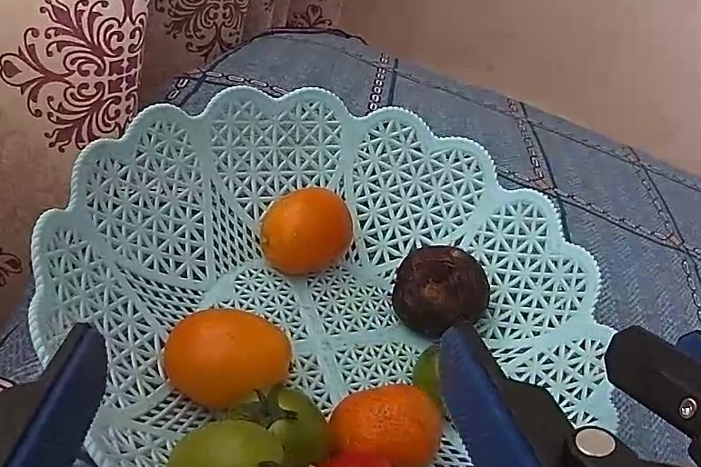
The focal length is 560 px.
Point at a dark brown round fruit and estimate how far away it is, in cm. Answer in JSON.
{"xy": [444, 288], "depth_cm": 22.1}
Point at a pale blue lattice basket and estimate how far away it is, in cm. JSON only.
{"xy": [155, 234], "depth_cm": 22.8}
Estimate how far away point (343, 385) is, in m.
0.207
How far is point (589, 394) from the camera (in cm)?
16.6
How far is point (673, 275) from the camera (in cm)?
30.7
